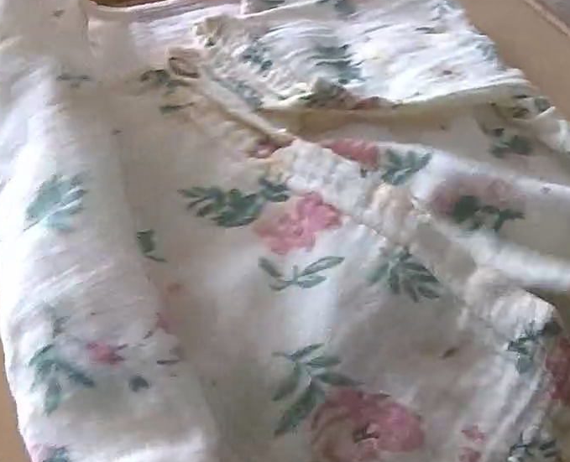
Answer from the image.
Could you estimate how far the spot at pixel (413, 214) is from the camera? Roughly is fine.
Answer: 21 cm
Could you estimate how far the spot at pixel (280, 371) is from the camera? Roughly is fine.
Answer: 17 cm
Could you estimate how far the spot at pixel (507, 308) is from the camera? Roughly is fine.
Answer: 19 cm
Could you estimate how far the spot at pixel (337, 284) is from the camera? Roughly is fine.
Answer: 19 cm
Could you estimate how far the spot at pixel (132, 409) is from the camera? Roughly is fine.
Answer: 15 cm
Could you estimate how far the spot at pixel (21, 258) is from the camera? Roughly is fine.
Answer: 17 cm
